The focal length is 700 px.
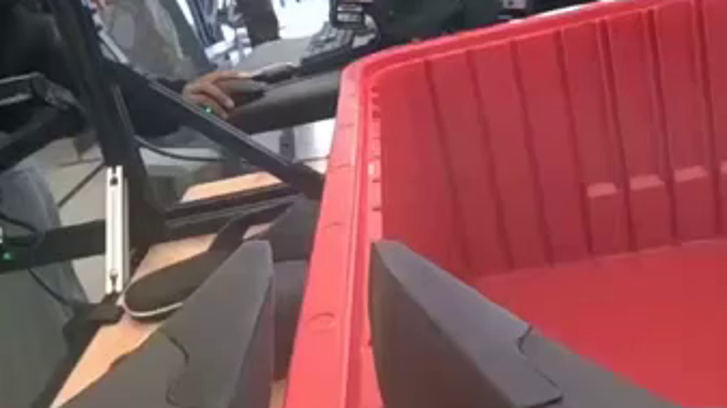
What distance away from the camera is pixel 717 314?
19.68 inches

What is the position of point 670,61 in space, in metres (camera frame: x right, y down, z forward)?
(0.219, -0.105, 0.532)

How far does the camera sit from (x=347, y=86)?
0.473 metres

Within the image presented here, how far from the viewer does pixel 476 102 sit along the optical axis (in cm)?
54.4

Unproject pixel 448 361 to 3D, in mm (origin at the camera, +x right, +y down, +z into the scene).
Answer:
(9, 17, 79)

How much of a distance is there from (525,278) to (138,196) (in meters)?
0.464

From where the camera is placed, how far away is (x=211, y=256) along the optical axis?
0.705 metres

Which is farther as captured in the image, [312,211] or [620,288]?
[312,211]

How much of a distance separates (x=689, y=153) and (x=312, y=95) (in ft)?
2.143

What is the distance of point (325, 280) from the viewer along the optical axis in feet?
0.780

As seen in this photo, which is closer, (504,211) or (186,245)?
(504,211)

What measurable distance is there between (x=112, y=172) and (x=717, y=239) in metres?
0.608

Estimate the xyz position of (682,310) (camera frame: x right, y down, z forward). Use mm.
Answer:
(212, 70, 511)

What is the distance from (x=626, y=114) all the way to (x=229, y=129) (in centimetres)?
41.8

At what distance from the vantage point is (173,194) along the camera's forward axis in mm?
904

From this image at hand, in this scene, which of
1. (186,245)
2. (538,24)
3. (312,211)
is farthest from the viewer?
(186,245)

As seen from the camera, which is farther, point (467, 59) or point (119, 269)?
point (119, 269)

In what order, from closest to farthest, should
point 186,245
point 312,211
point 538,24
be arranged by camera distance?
point 538,24
point 312,211
point 186,245

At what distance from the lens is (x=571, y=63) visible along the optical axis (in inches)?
20.97

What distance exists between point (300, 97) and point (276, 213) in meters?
0.345

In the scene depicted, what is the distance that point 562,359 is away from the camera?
0.073m

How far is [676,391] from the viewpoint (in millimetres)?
444

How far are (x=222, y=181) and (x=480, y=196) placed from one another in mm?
498
